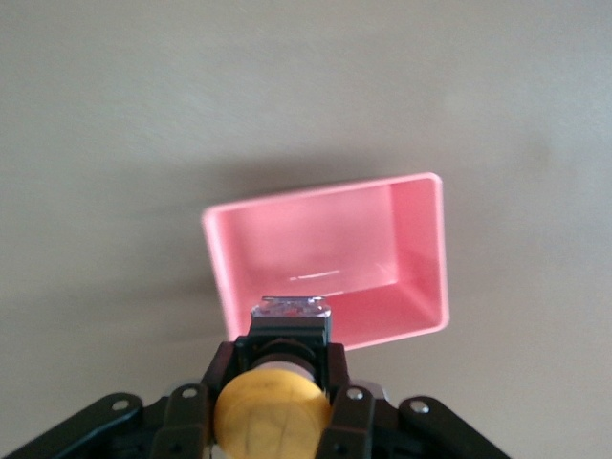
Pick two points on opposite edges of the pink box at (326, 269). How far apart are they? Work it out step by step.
True size ≈ 15.0 cm
Edge pixels: (217, 285), (444, 252)
Size in the image = √((444 − 217)² + (285 − 252)²) = 229 px
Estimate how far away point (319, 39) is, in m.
0.268
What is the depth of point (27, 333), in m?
0.285
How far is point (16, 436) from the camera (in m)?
0.302
